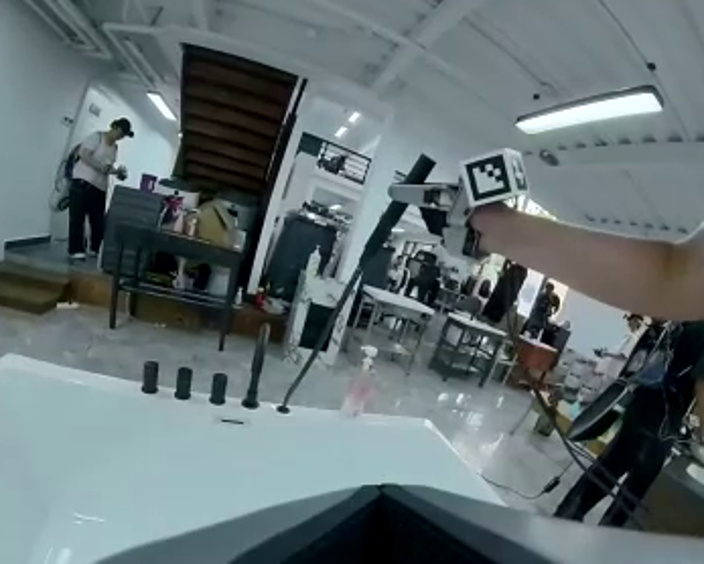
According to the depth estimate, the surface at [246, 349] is 267 cm from the camera.
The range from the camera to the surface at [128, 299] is 259 cm.
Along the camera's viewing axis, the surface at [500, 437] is 231 cm out.
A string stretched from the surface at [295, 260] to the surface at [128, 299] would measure 168 cm.
